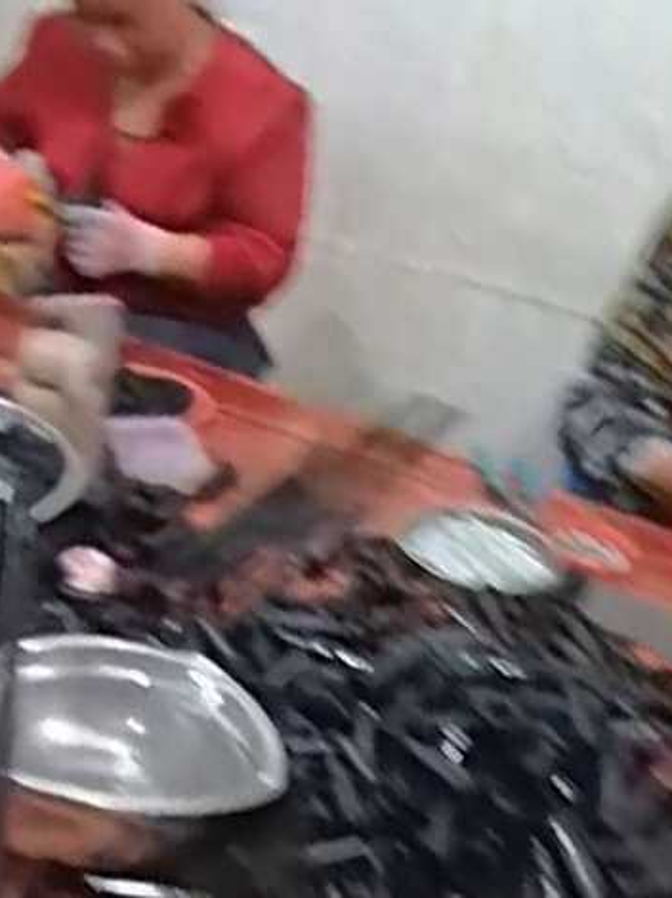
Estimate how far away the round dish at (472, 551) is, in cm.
101.5
